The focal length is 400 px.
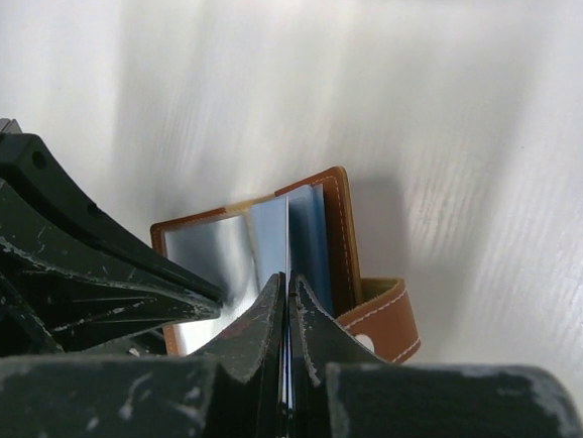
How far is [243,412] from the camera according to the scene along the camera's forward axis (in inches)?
1.72

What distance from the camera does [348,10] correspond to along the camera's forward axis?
0.601 ft

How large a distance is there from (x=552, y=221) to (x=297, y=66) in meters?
0.133

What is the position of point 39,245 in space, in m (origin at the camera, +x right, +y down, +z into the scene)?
(-0.097, 0.010, 0.152)

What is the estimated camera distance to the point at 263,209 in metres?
0.179

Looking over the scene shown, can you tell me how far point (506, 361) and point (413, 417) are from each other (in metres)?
0.150

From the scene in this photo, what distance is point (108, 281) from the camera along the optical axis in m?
0.172

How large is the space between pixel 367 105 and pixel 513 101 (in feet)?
0.195

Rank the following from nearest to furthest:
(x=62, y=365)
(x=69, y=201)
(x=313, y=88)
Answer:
(x=62, y=365)
(x=69, y=201)
(x=313, y=88)

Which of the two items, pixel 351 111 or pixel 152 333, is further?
pixel 152 333

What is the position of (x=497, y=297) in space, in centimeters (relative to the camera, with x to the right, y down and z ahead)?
(8.2, 3.1, 15.4)

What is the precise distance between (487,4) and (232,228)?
0.151 metres

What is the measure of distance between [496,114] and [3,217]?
0.615 feet

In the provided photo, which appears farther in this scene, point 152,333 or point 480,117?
point 152,333

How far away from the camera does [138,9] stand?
25.6cm

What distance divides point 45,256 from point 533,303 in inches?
7.43

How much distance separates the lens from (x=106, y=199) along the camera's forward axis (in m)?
0.278

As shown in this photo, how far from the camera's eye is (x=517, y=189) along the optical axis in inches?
5.90

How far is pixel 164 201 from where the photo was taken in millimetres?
248

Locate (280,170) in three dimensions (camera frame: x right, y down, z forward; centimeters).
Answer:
(-0.5, -2.5, 20.5)

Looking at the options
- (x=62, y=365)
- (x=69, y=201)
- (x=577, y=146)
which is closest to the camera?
(x=62, y=365)

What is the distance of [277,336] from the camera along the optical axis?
0.088 metres

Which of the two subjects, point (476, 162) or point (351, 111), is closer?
point (476, 162)
